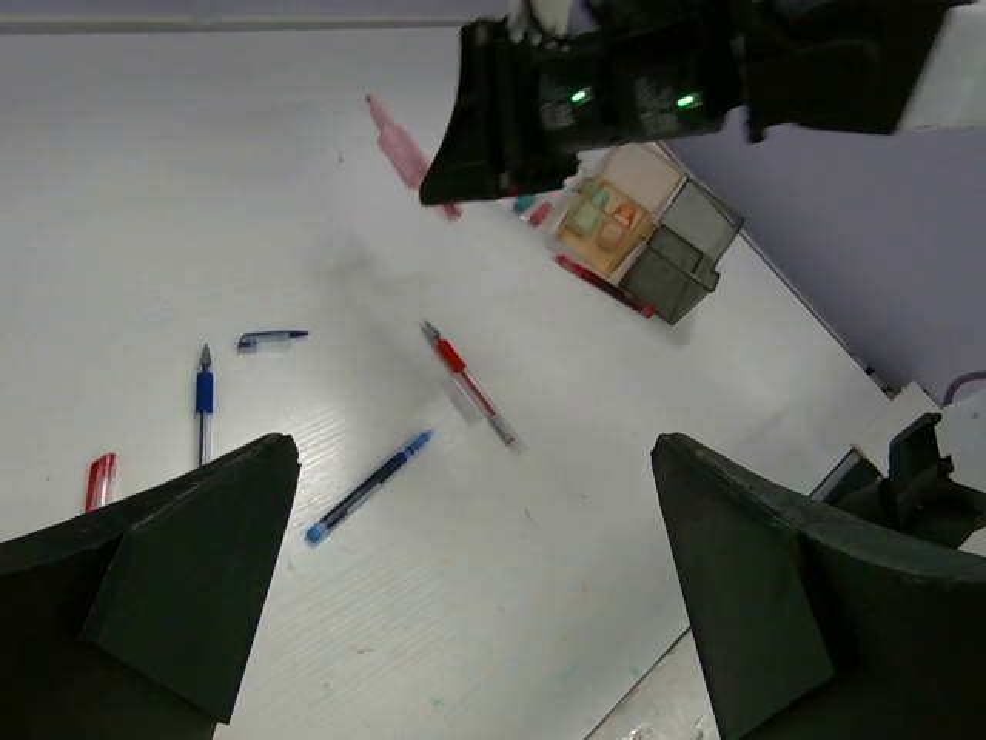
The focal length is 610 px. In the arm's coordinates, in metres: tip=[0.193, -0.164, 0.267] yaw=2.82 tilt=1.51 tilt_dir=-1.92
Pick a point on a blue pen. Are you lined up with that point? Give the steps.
Blue pen: at (341, 512)
Where the gripper would land, going straight down: (325, 647)
Offset right in the picture: about -0.003 m
Offset up in the picture: about 0.080 m
Picture right, in the arm's axes = (cos(yaw), sin(yaw)) = (cos(2.82), sin(2.82)) = (-0.949, 0.316)
Picture up, in the arm's axes = (-sin(yaw), cos(yaw)) = (-0.316, -0.949)
Move = offset right * picture right + offset up * picture up = -0.003 * (-0.949, 0.316) + 0.080 * (-0.316, -0.949) = (-0.022, -0.077) m
New position = tip + move = (0.193, -0.164) + (-0.022, -0.077) = (0.171, -0.241) m
Distance to move = sqrt((-0.022)^2 + (-0.077)^2) = 0.080 m
Lined up (within 0.02 m)? 0.080 >= 0.02, so no
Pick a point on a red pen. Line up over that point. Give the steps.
Red pen: at (453, 361)
Where the gripper would land, going straight down: (325, 647)
Offset right in the picture: about 0.066 m
Offset up in the picture: about 0.216 m
Picture right, in the arm's axes = (cos(yaw), sin(yaw)) = (cos(2.82), sin(2.82)) = (-0.949, 0.316)
Picture up, in the arm's axes = (-sin(yaw), cos(yaw)) = (-0.316, -0.949)
Move = offset right * picture right + offset up * picture up = 0.066 * (-0.949, 0.316) + 0.216 * (-0.316, -0.949) = (-0.131, -0.184) m
New position = tip + move = (0.193, -0.164) + (-0.131, -0.184) = (0.062, -0.348) m
Distance to move = sqrt((-0.131)^2 + (-0.184)^2) = 0.226 m
Already lined up (within 0.02 m)? 0.226 >= 0.02, so no
